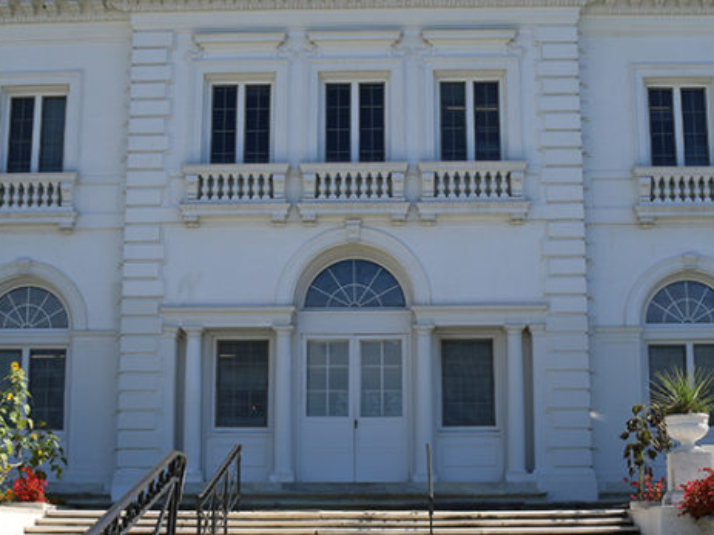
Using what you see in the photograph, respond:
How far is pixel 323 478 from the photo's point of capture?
19.5 meters

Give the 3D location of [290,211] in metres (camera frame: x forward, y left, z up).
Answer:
(20.02, 1.21, 1.01)

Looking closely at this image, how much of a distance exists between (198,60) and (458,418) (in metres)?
8.31

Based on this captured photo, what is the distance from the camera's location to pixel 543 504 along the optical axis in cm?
1800

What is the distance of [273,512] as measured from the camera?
16.9 m

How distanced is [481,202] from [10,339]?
9.18 m

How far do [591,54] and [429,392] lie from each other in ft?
23.8

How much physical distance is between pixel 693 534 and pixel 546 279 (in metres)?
6.24

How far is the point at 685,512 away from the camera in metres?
14.5

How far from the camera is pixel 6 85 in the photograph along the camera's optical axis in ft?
70.7

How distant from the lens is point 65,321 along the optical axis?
20722 millimetres

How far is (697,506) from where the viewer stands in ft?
46.9

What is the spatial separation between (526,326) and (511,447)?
2179 millimetres

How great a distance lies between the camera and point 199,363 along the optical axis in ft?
65.1

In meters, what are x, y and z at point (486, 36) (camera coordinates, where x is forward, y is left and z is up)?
(20.51, -2.44, 4.35)

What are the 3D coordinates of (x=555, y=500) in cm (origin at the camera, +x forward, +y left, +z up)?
(1863, -342, -400)

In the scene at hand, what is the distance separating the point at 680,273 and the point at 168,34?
35.0 ft

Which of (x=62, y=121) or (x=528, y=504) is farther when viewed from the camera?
(x=62, y=121)

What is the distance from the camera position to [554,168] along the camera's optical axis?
20036 mm
